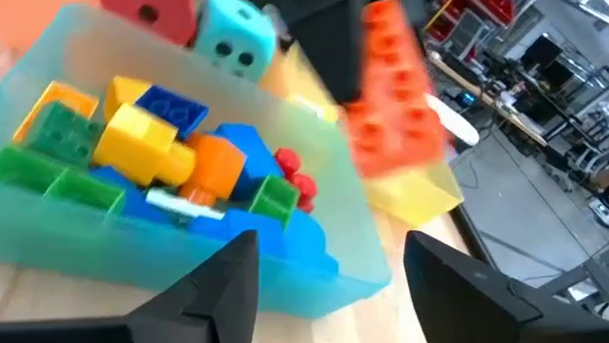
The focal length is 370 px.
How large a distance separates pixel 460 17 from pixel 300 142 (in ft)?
13.738

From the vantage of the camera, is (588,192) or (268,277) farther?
(588,192)

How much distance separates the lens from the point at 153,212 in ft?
0.729

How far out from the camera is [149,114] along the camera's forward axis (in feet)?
0.832

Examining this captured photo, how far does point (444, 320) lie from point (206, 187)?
0.671 feet

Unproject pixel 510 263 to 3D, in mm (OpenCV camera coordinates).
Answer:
(1537, 683, 2753)

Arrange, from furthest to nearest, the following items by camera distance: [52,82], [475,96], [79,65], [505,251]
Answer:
[505,251], [475,96], [79,65], [52,82]

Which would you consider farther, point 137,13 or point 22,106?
point 137,13

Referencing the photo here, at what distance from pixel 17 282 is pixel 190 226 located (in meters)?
0.088

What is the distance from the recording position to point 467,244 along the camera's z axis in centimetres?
52.5

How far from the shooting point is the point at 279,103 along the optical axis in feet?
1.138

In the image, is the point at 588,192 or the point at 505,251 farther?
the point at 588,192

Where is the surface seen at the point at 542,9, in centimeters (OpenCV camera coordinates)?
(287.8, -194.6, 456.4)

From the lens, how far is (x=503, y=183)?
404.9 centimetres

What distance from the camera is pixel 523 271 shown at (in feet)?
9.041

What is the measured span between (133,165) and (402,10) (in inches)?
6.85

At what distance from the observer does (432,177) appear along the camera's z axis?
0.512m

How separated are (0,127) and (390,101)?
0.640ft

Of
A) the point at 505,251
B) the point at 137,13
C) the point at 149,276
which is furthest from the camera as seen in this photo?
the point at 505,251

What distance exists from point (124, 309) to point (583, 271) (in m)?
2.753

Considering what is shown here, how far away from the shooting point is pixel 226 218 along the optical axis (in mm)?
228

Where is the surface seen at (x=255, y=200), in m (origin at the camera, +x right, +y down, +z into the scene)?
(-0.035, 0.022, 0.270)

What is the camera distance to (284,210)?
28.4cm
